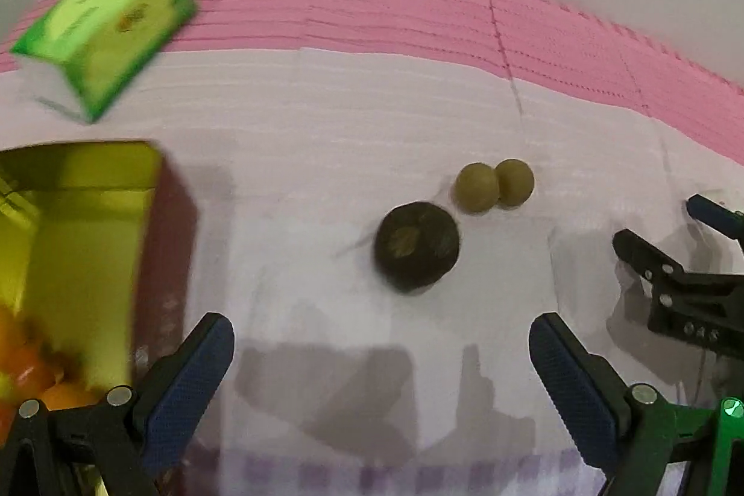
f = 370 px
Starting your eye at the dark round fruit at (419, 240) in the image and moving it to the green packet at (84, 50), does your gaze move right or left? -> Left
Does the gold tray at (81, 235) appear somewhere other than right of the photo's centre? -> Yes
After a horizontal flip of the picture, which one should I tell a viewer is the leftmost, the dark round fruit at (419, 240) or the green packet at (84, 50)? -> The dark round fruit
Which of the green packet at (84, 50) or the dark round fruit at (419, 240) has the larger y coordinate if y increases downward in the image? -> The dark round fruit
